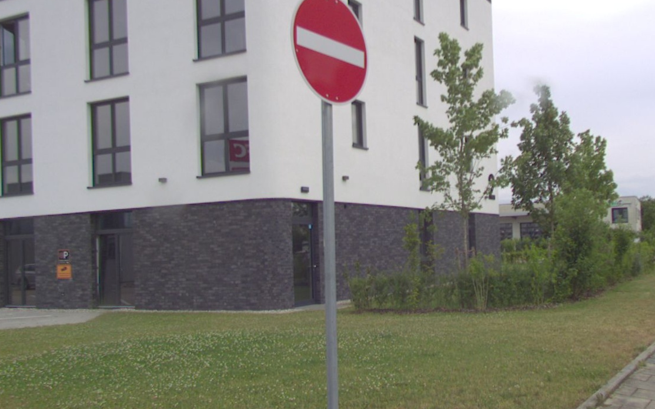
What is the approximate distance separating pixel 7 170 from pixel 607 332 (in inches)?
767

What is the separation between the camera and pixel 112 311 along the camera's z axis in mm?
17919

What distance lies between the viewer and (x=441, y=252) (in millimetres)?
22863

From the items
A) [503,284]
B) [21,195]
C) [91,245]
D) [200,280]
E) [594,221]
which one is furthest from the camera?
[21,195]

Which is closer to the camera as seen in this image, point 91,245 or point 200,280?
point 200,280

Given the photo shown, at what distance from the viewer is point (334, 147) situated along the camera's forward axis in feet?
58.0

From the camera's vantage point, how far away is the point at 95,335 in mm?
12192

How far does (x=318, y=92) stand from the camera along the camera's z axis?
2.94 meters

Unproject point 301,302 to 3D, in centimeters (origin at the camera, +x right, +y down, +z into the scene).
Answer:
(-78, 296, 1814)

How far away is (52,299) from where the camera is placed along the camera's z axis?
18751 millimetres

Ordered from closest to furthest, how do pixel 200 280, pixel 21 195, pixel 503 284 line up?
pixel 503 284
pixel 200 280
pixel 21 195

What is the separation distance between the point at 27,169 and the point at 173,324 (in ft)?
33.2

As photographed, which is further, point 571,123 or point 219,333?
point 571,123

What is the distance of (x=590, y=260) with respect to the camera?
13.7 m

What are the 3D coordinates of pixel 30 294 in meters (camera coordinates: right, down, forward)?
(-9.68, 2.89, 19.88)

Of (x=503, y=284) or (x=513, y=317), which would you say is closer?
(x=513, y=317)

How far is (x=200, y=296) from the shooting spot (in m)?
16.2

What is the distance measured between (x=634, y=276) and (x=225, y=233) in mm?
16225

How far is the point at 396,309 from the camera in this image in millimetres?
13669

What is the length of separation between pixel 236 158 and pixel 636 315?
35.0 ft

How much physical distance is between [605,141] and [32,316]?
22.8 metres

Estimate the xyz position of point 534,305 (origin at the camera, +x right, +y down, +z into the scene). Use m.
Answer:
(4.46, 2.12, 12.31)

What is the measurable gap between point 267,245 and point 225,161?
8.58 ft
